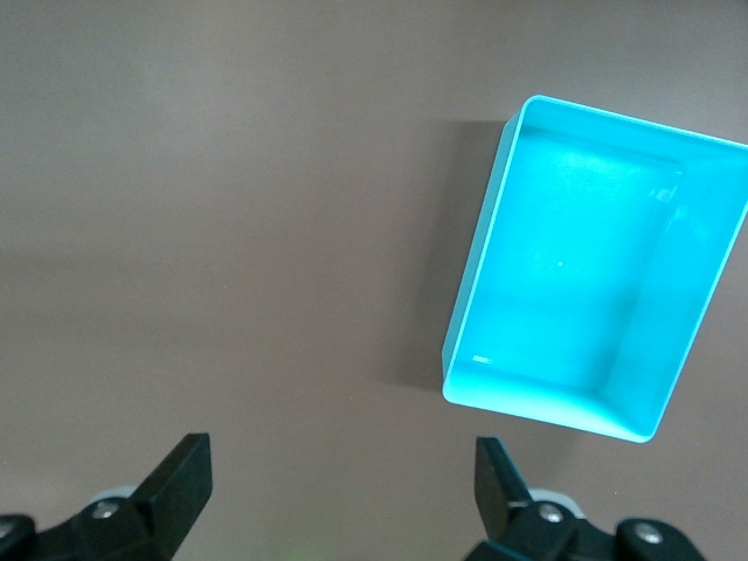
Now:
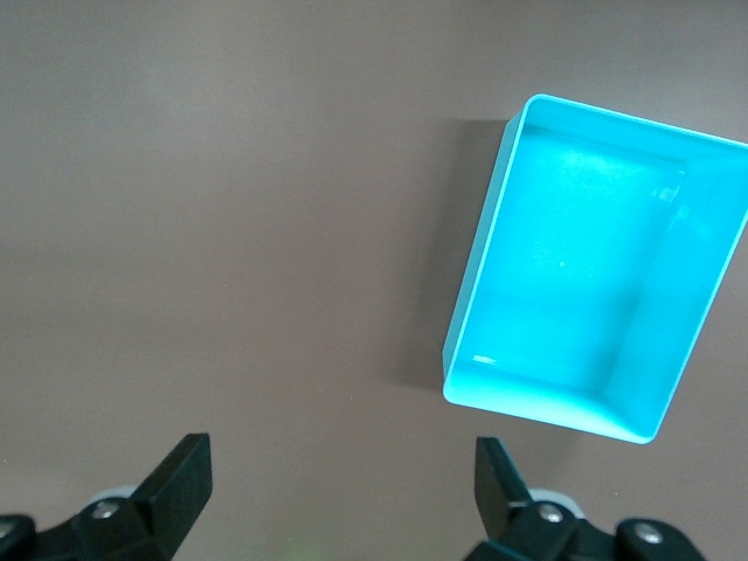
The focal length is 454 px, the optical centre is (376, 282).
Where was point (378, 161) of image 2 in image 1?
[377, 162]
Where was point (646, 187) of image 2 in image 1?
[644, 188]
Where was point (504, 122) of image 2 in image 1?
[502, 123]
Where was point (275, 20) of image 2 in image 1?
[274, 22]
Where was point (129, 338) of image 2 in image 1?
[128, 339]
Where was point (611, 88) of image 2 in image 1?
[609, 89]
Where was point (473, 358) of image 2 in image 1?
[473, 358]
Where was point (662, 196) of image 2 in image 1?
[659, 197]
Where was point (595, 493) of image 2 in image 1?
[594, 493]
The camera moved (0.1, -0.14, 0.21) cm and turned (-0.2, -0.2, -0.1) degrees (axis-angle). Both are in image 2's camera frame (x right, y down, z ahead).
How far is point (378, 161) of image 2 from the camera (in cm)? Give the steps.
Same point in image 1: (377, 162)
Lens distortion: small
With the camera's turn undone = (377, 162) rotated by (0.2, 0.2, 0.1) degrees = (379, 160)
Parallax in x = 379 − 378 = 1 px, too small to triangulate
Estimated depth ≈ 53.0 cm
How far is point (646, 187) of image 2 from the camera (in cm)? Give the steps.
Same point in image 1: (644, 188)
Lens distortion: small
With the camera's turn undone = (644, 188) rotated by (0.2, 0.2, 0.1) degrees = (647, 187)
Parallax in x = 647 − 646 = 1 px, too small to triangulate
Estimated depth ≈ 52.6 cm
